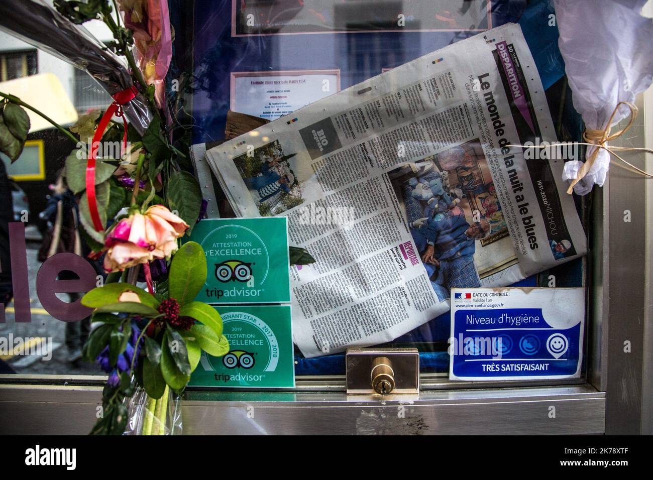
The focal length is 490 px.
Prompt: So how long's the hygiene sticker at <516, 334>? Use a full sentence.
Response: The length of the hygiene sticker at <516, 334> is about 15.9 cm.

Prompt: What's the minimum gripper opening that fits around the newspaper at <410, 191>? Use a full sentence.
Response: Width-wise, the newspaper at <410, 191> comes in at 28.3 cm.

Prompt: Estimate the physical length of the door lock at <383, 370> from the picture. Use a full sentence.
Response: The object referred to as the door lock at <383, 370> is roughly 8.5 cm long.

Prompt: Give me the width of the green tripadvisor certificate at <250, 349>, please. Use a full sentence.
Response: The physical width of the green tripadvisor certificate at <250, 349> comes out to 12.4 cm.

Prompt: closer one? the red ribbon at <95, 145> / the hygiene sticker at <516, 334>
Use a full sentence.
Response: Comparing the red ribbon at <95, 145> with the hygiene sticker at <516, 334>, the nearer to the camera is the red ribbon.

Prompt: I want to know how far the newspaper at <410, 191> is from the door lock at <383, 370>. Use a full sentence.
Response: The 3D distance between the newspaper at <410, 191> and the door lock at <383, 370> comes to 21.2 cm.

